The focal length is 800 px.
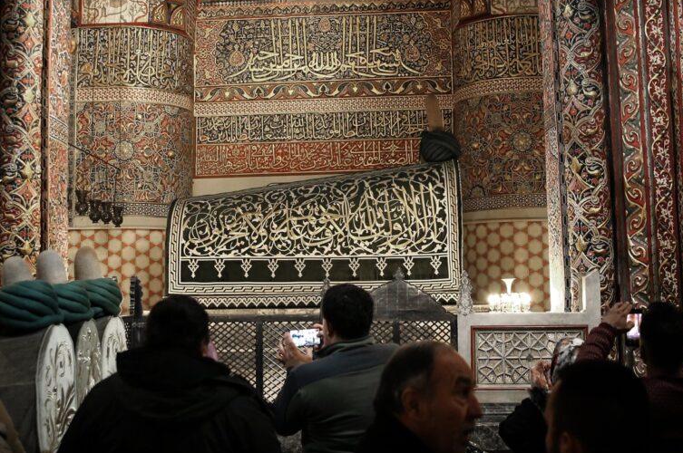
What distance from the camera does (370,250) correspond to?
27.8ft

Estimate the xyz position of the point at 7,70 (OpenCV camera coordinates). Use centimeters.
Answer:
(-265, -124, 638)

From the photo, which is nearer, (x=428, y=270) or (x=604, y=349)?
(x=604, y=349)

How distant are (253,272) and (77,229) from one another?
12.9 ft

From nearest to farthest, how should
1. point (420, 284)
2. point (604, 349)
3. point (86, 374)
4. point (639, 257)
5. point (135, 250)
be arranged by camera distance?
point (604, 349) → point (86, 374) → point (639, 257) → point (420, 284) → point (135, 250)

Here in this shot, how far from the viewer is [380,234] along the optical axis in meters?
8.58

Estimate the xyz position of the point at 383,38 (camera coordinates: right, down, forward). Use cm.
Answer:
(64, -287, 1223)

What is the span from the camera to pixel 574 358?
8.44 ft

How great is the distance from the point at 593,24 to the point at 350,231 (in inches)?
140

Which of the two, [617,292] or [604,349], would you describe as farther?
[617,292]

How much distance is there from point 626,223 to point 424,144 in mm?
3856

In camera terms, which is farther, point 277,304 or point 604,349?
point 277,304

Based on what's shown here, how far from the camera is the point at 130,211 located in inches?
435

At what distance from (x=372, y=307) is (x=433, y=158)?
6.81 metres

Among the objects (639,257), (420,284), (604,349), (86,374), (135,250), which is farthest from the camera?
(135,250)

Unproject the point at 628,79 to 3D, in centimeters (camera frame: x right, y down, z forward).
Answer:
(207, -106, 576)

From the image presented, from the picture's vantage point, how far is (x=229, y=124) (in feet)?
39.9

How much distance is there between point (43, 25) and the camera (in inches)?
261

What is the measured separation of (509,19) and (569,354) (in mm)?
9385

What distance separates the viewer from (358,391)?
7.40ft

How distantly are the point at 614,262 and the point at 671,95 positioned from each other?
1.28 meters

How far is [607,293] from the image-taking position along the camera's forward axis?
5663 mm

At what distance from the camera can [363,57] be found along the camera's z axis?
12180 mm
